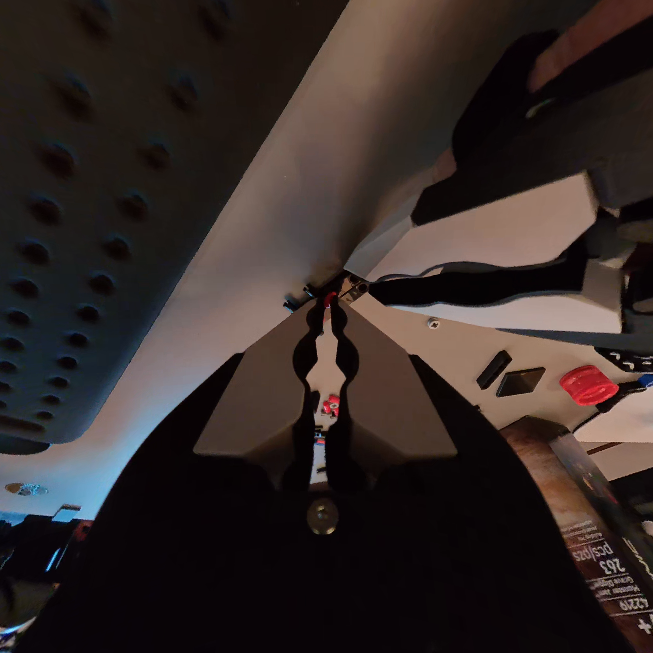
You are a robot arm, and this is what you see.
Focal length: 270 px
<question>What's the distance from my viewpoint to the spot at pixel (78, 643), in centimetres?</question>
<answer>3.6</answer>
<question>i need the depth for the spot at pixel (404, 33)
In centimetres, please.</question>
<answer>9.5</answer>
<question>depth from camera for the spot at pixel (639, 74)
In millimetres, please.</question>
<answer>40</answer>
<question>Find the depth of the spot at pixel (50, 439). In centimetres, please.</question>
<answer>20.0</answer>
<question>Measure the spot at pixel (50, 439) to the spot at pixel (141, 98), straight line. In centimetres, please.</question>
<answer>23.9</answer>
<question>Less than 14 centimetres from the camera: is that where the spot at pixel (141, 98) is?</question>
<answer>yes</answer>
